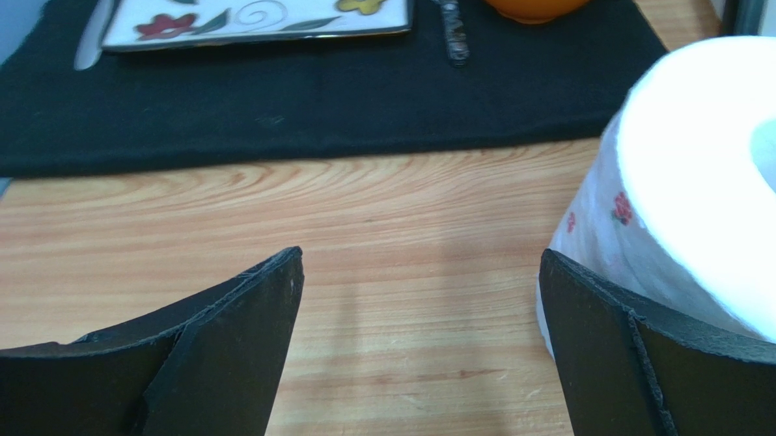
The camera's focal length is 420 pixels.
- By how much, and which way, is the white roll off to the side of the gripper in millimeters?
- 69 mm right
- From the camera, how far is the white roll in millimeters?
- 103 mm
